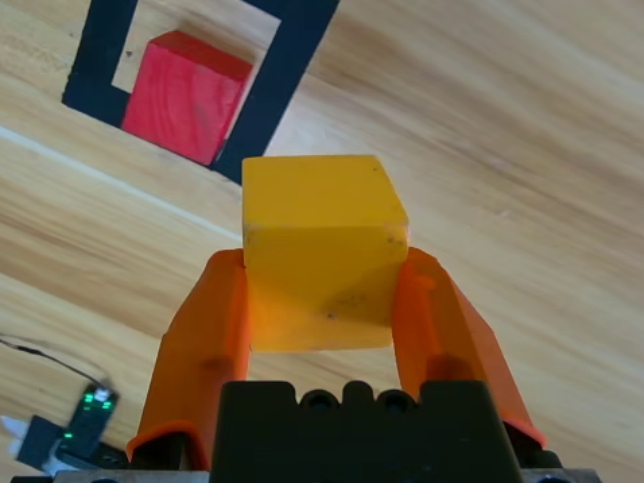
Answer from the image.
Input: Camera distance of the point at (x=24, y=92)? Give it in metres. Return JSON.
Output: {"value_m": 0.25}
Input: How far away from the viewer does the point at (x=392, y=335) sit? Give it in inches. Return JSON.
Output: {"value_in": 6}
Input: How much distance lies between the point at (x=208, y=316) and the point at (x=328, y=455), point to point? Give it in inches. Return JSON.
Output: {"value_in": 2}
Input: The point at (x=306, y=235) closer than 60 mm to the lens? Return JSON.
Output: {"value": false}
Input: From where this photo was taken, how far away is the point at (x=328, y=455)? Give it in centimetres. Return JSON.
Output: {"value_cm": 7}
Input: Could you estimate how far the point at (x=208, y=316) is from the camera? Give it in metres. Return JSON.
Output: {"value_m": 0.11}
